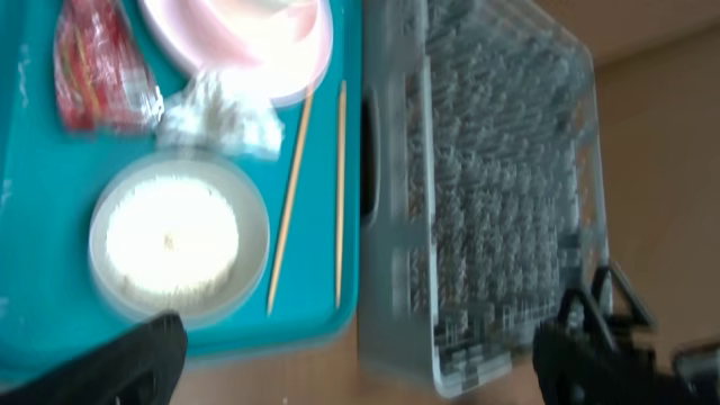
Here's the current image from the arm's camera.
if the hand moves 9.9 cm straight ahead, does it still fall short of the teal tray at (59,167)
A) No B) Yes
B)
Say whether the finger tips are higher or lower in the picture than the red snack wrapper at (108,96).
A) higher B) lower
B)
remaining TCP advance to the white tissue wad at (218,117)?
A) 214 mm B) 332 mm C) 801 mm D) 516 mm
A)
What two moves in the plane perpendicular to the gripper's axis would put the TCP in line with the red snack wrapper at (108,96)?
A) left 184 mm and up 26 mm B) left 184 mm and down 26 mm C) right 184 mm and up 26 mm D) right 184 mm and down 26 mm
A)
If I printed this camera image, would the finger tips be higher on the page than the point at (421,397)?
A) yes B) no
A)
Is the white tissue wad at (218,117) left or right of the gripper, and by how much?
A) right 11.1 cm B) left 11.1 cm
B)
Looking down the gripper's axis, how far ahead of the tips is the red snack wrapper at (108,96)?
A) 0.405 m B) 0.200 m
B)
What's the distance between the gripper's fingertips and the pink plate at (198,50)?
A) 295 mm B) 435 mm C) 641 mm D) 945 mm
A)
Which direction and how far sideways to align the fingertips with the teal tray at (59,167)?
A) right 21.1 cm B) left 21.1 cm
B)
